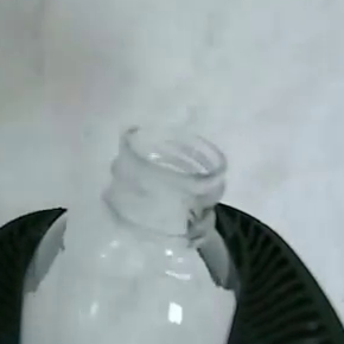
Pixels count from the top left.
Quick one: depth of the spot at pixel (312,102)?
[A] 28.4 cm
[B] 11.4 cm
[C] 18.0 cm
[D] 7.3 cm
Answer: C
